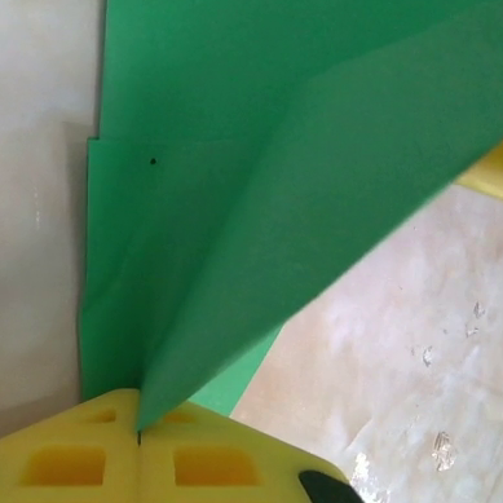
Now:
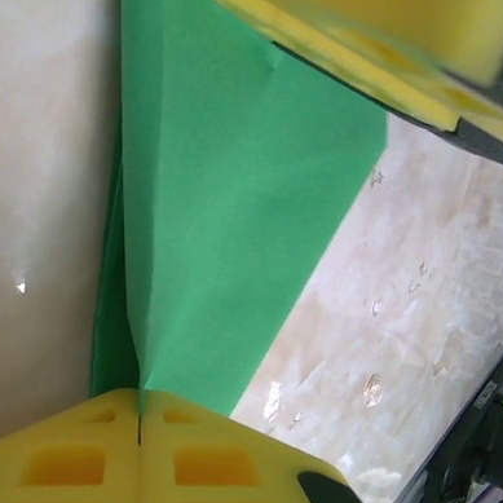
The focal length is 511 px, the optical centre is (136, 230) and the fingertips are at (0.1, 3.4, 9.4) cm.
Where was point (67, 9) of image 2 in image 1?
[32, 88]
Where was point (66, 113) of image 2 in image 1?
[39, 182]
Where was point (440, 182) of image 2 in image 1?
[479, 217]
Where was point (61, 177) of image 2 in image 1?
[40, 241]
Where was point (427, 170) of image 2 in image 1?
[459, 205]
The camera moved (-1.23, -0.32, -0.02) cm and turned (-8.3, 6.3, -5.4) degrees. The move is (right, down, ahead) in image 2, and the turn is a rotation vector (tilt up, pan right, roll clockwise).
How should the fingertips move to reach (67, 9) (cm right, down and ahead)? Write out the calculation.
Match in image 1: (32, 88)
Lens distortion: small
Without the rotation = (32, 88) rotated by (8.3, -6.3, 5.4) degrees = (-17, -14)
Parallax in x = -17 - 67 = -84 px
Pixels from centre = -17 - 136 = -153 px
Depth = (focal length * move right - pixels from centre * move ahead) / parallax = (511 * (-1.23) - (-153) * (-0.02)) / (-84) = (-628.53 - 3.06) / (-84) = -631.59 / (-84) = 7.5 cm
Right of the camera = (x - centre x) * depth / focal length = (67 - 136) * 7.5 / 511 = -1.0 cm
Down from the camera = (y - centre y) * depth / focal length = (9 - 230) * 7.5 / 511 = -3.2 cm
From the fingertips = (right, down, depth) - fingertips = (-1.0, -3.2, 7.5) - (0.1, 3.4, 9.4) = (-1.1, -6.6, -1.9) cm
Between the fingers? no
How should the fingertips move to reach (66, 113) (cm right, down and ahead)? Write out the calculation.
Match in image 1: (39, 182)
Lens distortion: small
Without the rotation = (39, 182) rotated by (8.3, -6.3, 5.4) degrees = (-15, 91)
Parallax in x = -15 - 66 = -81 px
Pixels from centre = -15 - 136 = -151 px
Depth = (focal length * move right - pixels from centre * move ahead) / parallax = (511 * (-1.23) - (-151) * (-0.02)) / (-81) = (-628.53 - 3.02) / (-81) = -631.55 / (-81) = 7.8 cm
Right of the camera = (x - centre x) * depth / focal length = (66 - 136) * 7.8 / 511 = -1.1 cm
Down from the camera = (y - centre y) * depth / focal length = (113 - 230) * 7.8 / 511 = -1.8 cm
From the fingertips = (right, down, depth) - fingertips = (-1.1, -1.8, 7.8) - (0.1, 3.4, 9.4) = (-1.2, -5.2, -1.6) cm
Between the fingers? no
